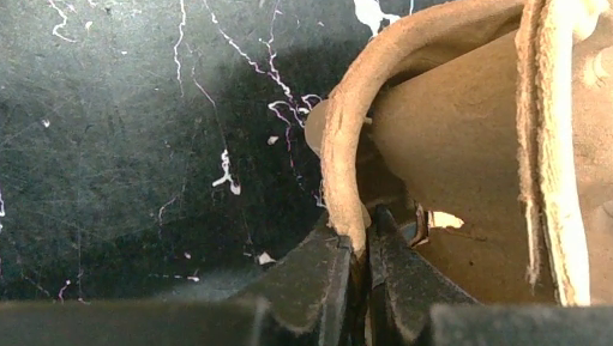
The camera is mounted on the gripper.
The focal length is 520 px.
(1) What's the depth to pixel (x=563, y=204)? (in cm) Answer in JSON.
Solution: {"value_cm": 8.1}
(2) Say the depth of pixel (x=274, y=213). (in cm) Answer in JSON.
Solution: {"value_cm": 18.9}
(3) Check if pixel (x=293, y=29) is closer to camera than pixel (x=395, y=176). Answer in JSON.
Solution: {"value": false}
